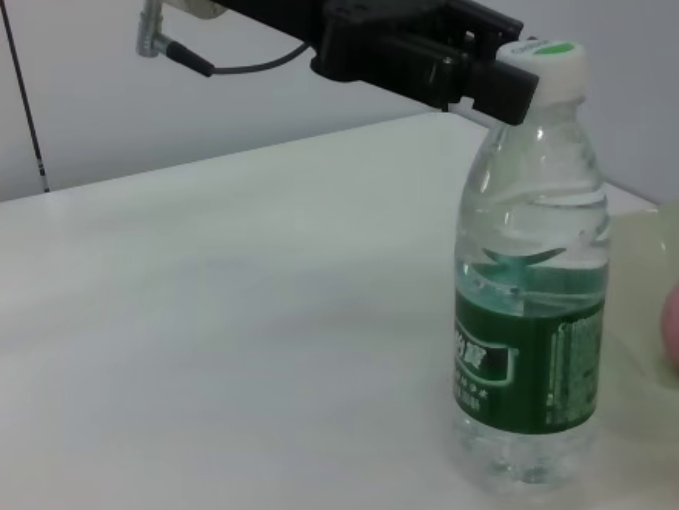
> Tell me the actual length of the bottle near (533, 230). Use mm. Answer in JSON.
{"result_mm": 188}
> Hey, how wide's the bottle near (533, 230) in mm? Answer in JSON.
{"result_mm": 57}
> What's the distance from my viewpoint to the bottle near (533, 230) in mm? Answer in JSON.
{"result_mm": 353}
